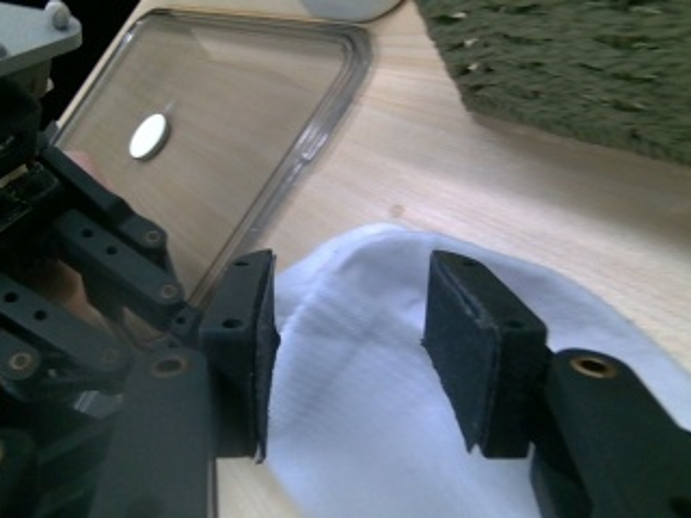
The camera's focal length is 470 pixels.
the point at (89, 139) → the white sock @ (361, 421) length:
34.6 cm
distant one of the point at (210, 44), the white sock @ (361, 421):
The point at (210, 44)
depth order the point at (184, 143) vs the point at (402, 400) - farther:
The point at (184, 143)
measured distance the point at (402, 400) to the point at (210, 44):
28.6 cm
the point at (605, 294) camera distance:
13.8 cm
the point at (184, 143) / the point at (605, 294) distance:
24.7 cm
